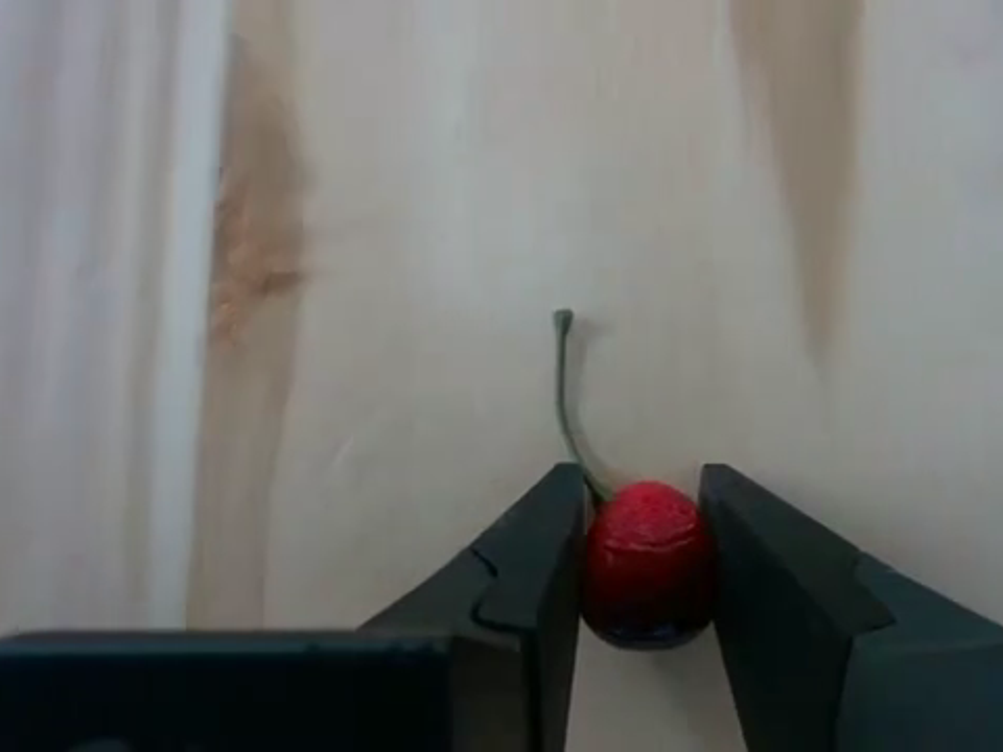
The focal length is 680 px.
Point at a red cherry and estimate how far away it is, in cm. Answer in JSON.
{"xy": [646, 562], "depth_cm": 9.3}
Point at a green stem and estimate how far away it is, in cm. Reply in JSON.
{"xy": [563, 395], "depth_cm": 11.5}
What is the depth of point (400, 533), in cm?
11.0
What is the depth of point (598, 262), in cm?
12.0
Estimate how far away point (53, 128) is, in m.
0.119
